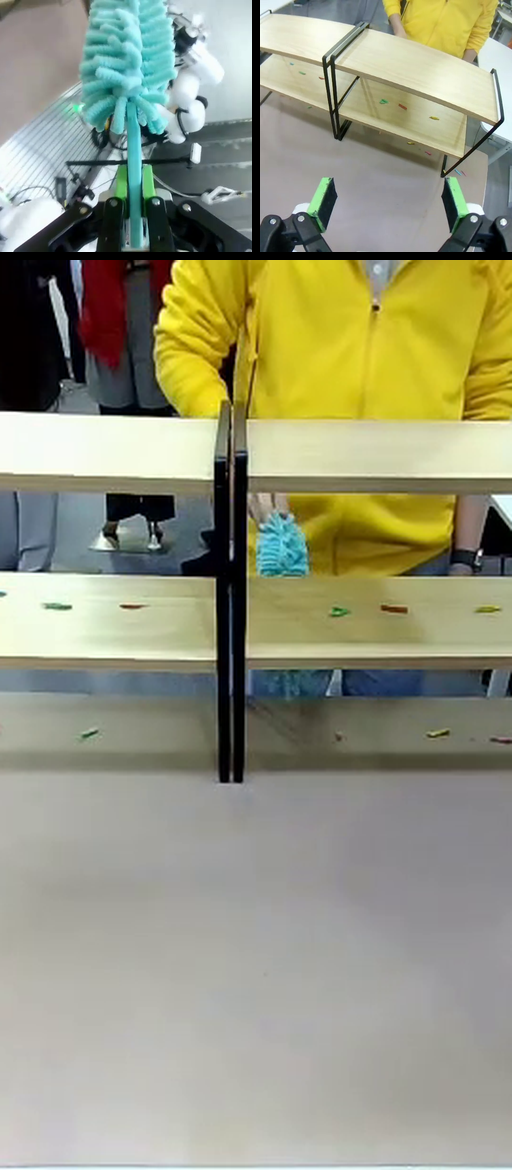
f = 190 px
Q: Relative to the camera, is the turquoise duster seen at <126, 63> nearer than the surface at <63, 16>? Answer in JSON.
A: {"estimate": true}
Q: Need depth of the surface at <227, 221> from the camera. Measure in meters. Answer in JSON.
A: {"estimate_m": 2.048}
Q: Now find how far the surface at <224, 217> is from the turquoise duster seen at <126, 63>. Measure in meters. Answer in JSON.
A: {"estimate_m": 2.711}
